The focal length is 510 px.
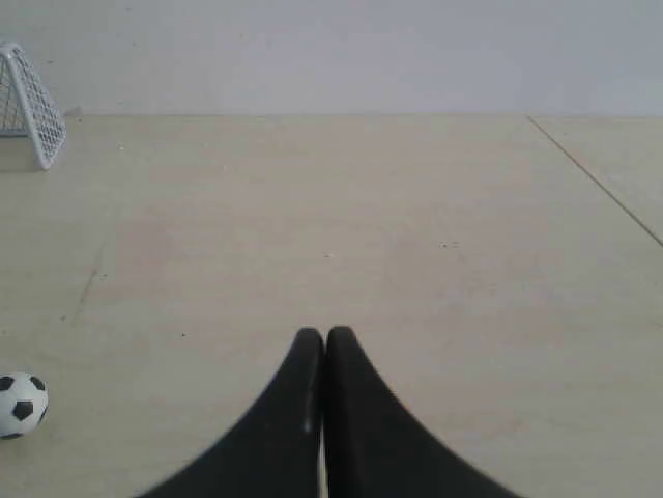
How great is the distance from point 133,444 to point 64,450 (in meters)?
0.037

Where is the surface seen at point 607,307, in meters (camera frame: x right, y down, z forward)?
(0.210, 0.060, 0.389)

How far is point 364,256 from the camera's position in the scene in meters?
0.433

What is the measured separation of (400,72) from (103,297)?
440 mm

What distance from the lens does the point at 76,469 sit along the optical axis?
0.277 meters

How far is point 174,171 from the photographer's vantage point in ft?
1.784

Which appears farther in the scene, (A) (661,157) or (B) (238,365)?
(A) (661,157)

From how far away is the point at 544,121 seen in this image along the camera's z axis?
2.231 ft

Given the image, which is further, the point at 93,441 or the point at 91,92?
the point at 91,92

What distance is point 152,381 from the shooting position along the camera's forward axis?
1.065ft

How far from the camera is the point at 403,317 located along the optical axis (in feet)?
1.231

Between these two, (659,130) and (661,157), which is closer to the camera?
(661,157)

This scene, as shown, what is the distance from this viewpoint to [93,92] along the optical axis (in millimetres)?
635

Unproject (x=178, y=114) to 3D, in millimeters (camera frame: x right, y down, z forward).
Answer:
(-194, -146, 659)

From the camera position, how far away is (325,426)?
0.099m

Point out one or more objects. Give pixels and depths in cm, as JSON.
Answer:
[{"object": "goal", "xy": [32, 103], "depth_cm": 50.8}, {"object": "soccer ball", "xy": [21, 404], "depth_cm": 27.9}]

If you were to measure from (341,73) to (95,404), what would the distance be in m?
0.471

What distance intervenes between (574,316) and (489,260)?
79mm
